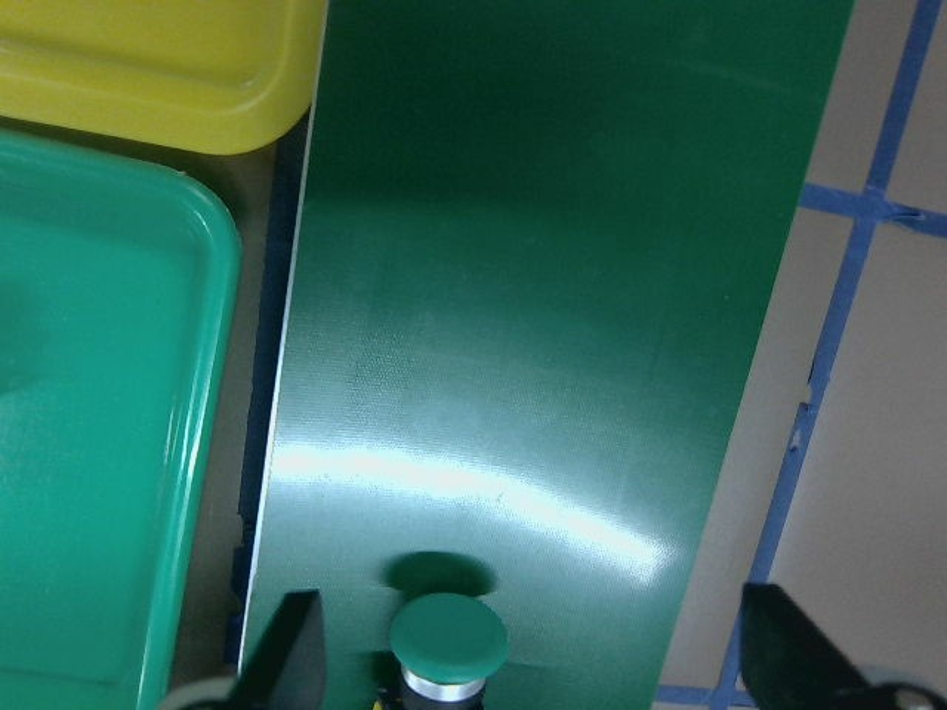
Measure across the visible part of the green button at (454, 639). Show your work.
Physical size: about 3.8 cm
Edges: (391, 639), (506, 639)
Size in the image = 506 - 391 = 115 px
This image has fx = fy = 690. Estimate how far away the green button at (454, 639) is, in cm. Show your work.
Distance from the camera = focal length * physical size / size in the image = 690 * 3.8 / 115 = 22.8 cm
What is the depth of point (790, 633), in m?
0.12
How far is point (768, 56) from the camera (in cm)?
20.0
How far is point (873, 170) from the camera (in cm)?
28.6
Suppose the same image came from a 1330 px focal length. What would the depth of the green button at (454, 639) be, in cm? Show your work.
Distance from the camera = focal length * physical size / size in the image = 1330 * 3.8 / 115 = 43.9 cm
